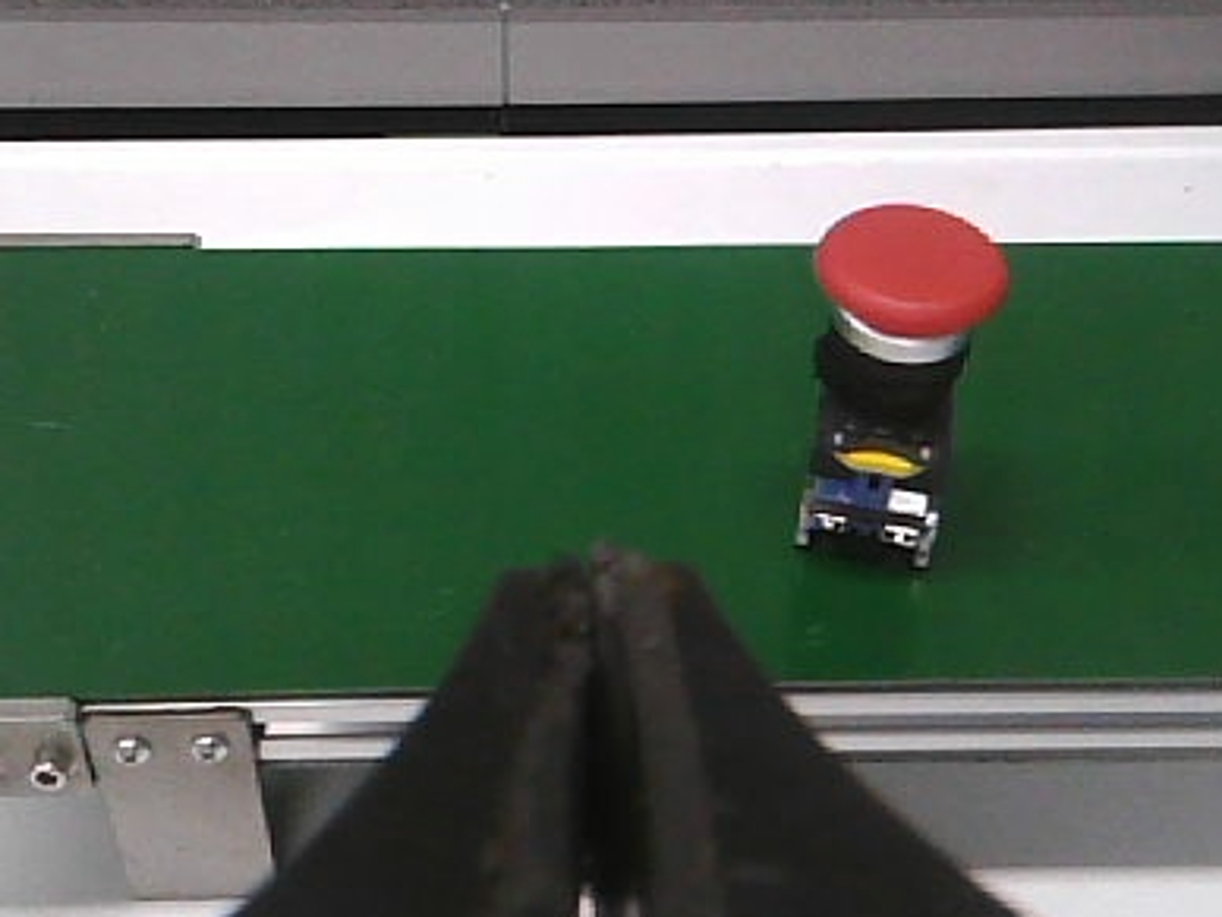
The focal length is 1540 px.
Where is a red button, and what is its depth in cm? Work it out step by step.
Location: (911, 272)
Edge pixels: (817, 271), (1006, 271)
Size in pixels = 1006 - 817 = 189 px
Actual size ≈ 3.9 cm
Distance = focal length × actual size / size in pixels = 1540 × 3.9 / 189 = 31.8 cm
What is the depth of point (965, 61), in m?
0.597
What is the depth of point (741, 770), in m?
0.083
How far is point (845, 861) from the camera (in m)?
0.074
